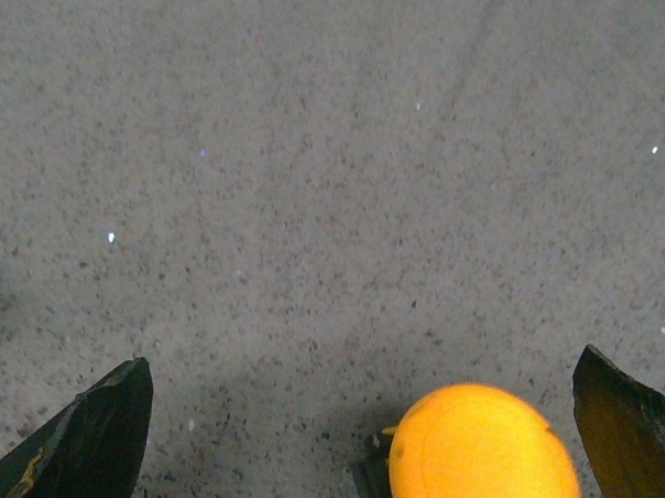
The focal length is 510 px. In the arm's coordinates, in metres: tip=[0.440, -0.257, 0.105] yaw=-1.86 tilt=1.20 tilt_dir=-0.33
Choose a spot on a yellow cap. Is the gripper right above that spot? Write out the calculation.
Yellow cap: pixel (486, 473)
Going straight down, the gripper lands at: (301, 483)
Offset right in the picture ≈ 0.030 m
Offset up in the picture ≈ -0.015 m
Picture right, in the arm's axes = (cos(yaw), sin(yaw)) = (cos(-1.86), sin(-1.86)) = (-0.285, -0.958)
Picture up, in the arm's axes = (-sin(yaw), cos(yaw)) = (0.958, -0.285)
Move = offset right × picture right + offset up × picture up = 0.030 × (-0.285, -0.958) + (-0.015) × (0.958, -0.285) = (-0.023, -0.024) m
Target = tip + move = (0.440, -0.257) + (-0.023, -0.024) = (0.417, -0.281) m
Distance to move = √((-0.023)² + (-0.024)²) = 0.033 m
Lined up (within 0.02 m)? 0.033 ≥ 0.02, so no
